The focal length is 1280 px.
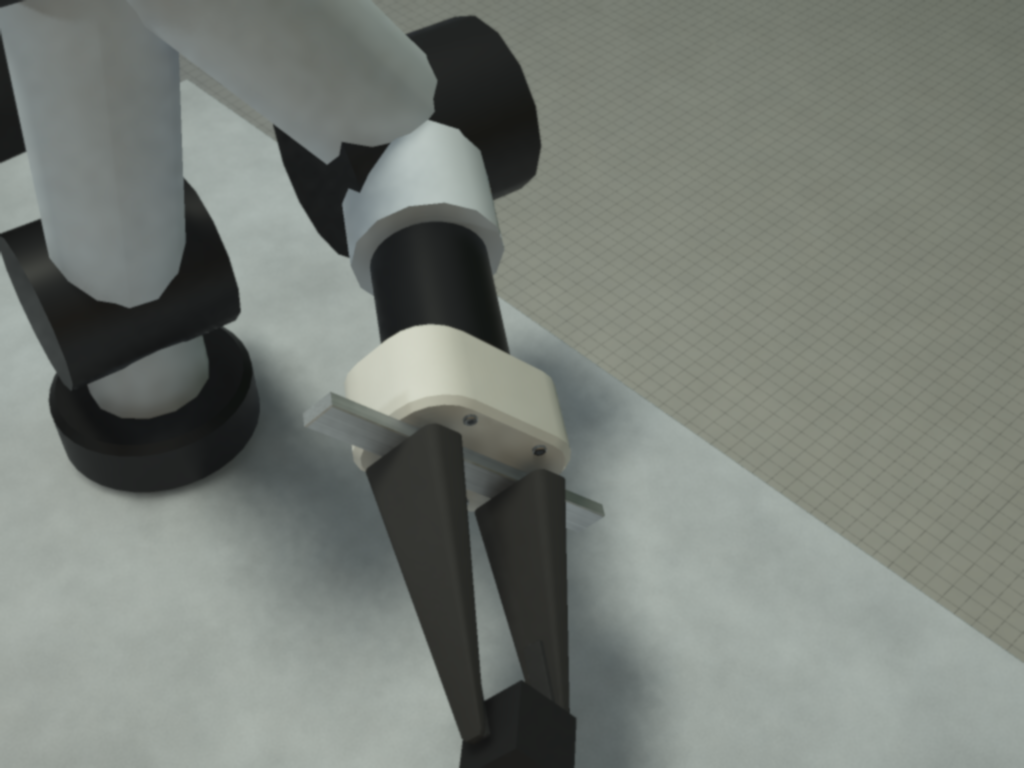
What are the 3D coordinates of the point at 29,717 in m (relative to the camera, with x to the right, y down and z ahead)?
(-0.210, 0.145, 0.557)

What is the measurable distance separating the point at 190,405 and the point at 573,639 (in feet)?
0.734

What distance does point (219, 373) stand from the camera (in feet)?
2.150

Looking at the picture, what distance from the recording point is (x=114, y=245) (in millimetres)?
528

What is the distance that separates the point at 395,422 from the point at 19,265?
242 mm

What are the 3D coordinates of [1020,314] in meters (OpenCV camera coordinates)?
(0.670, -0.092, 1.684)

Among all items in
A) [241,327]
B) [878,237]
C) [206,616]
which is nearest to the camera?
[206,616]

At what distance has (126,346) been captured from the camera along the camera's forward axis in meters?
0.585

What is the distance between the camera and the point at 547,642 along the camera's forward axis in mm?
413

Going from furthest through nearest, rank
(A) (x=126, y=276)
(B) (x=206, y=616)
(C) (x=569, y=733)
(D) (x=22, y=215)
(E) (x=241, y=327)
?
(D) (x=22, y=215), (E) (x=241, y=327), (B) (x=206, y=616), (A) (x=126, y=276), (C) (x=569, y=733)

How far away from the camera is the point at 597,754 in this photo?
1.781 feet

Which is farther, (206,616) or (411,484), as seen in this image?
(206,616)

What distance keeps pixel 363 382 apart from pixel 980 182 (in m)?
1.658

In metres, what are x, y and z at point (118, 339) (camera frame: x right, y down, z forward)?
(-0.178, -0.020, 0.578)

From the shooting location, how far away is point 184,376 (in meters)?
0.630

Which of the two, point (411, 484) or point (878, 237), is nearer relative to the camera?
point (411, 484)

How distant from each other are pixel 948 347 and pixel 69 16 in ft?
4.664

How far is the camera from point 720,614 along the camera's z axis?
592 millimetres

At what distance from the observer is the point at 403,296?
0.463 meters

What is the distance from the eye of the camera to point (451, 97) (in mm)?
508

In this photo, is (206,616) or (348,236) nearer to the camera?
(348,236)

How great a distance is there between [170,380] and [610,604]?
0.239m

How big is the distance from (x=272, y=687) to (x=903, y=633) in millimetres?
286
